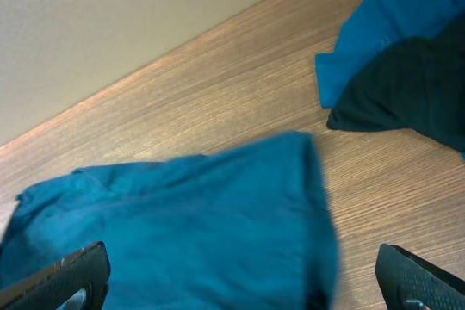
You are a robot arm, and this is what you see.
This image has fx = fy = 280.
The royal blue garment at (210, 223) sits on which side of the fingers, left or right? left
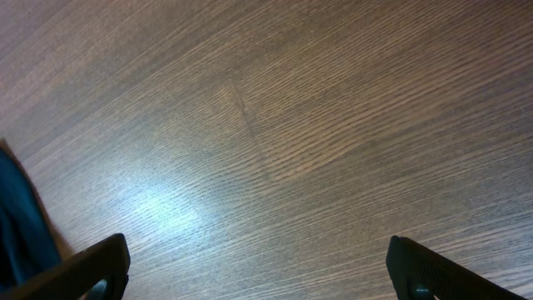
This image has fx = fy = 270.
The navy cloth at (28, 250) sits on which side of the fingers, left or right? left
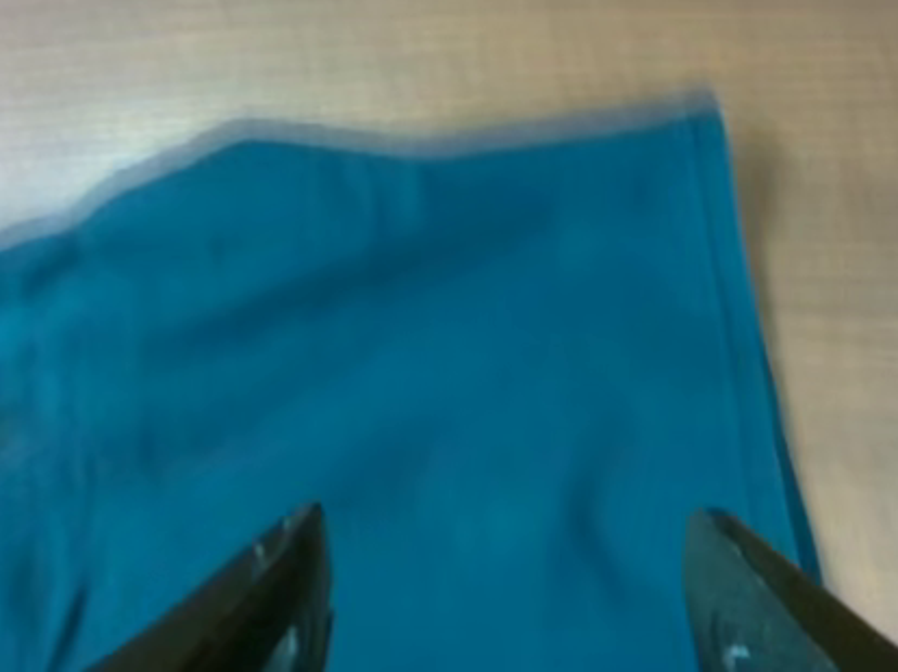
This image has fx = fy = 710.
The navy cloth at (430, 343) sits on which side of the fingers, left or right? left
